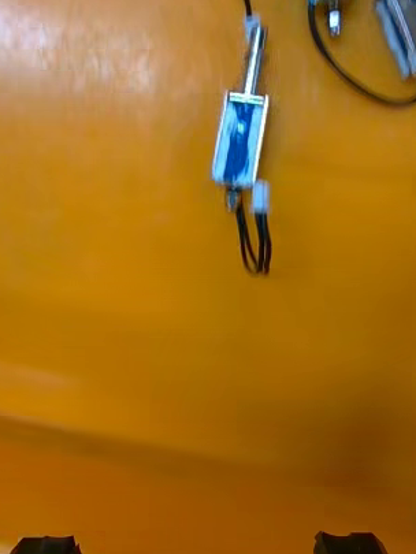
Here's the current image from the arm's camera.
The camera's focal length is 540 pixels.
Operator: From the camera, how far is pixel (237,427)?
Robot: Roughly 226 millimetres from the viewpoint.
Operator: From the camera, how far is pixel (268,56)?
Robot: Roughly 193 millimetres from the viewpoint.
Operator: From the camera, how far is pixel (49,240)?
Robot: Roughly 206 millimetres from the viewpoint.
Operator: From the camera, how far is pixel (132,199)?
Robot: Roughly 203 millimetres from the viewpoint.
Operator: From the camera, how far is pixel (216,294)?
Robot: Roughly 213 millimetres from the viewpoint.
Operator: From the camera, how far is pixel (51,178)?
Robot: Roughly 200 millimetres from the viewpoint.
